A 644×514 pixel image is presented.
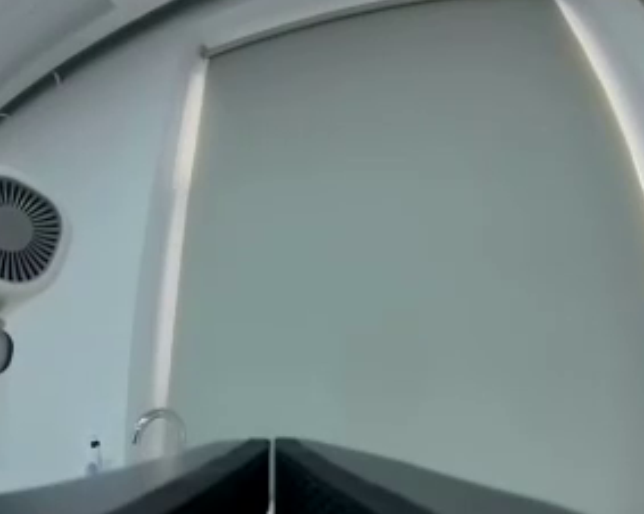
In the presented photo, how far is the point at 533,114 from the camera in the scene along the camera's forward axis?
0.958m

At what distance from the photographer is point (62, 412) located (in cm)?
86.3

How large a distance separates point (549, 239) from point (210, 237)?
998mm

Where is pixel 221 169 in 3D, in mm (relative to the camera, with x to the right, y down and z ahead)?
(-345, -309, 1145)

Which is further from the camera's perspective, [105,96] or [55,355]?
[105,96]

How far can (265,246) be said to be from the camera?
102.2 centimetres

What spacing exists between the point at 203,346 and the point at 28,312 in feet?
2.474

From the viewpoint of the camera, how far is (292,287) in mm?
966

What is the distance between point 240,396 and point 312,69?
114.7cm

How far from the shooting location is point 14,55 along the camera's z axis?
1280 mm

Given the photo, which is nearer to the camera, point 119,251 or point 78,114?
point 119,251

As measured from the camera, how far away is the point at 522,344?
2.613 feet

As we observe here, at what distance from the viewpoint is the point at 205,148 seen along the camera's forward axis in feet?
3.903

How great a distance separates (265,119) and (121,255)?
68.1 centimetres

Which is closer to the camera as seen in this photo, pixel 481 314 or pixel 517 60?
pixel 481 314

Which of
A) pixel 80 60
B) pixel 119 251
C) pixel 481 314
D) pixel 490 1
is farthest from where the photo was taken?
pixel 80 60

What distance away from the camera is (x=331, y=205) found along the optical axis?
39.89 inches

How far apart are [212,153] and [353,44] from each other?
2.199 ft

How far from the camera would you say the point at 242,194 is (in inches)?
43.15

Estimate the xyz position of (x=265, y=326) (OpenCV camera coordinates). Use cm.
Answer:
(-15.9, 19.8, 95.0)

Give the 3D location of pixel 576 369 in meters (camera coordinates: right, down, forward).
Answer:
(0.642, 0.273, 0.749)

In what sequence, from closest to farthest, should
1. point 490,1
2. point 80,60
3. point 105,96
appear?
point 490,1 → point 105,96 → point 80,60

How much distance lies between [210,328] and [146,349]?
0.207 meters
